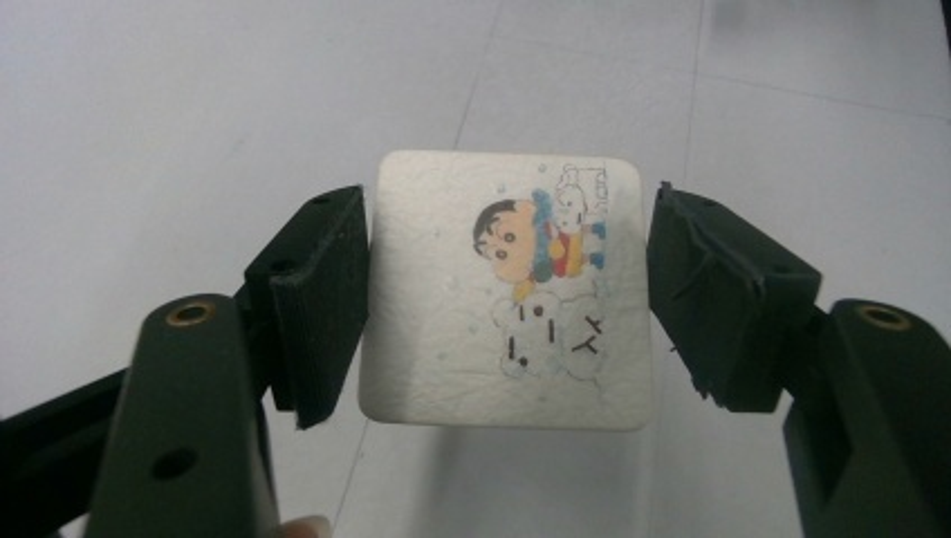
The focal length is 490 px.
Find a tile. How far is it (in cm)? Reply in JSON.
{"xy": [642, 30], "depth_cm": 22.3}
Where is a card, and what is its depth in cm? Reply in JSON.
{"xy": [505, 335], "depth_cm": 8.7}
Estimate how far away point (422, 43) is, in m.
0.219
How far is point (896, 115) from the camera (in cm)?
20.3
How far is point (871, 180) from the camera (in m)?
0.191
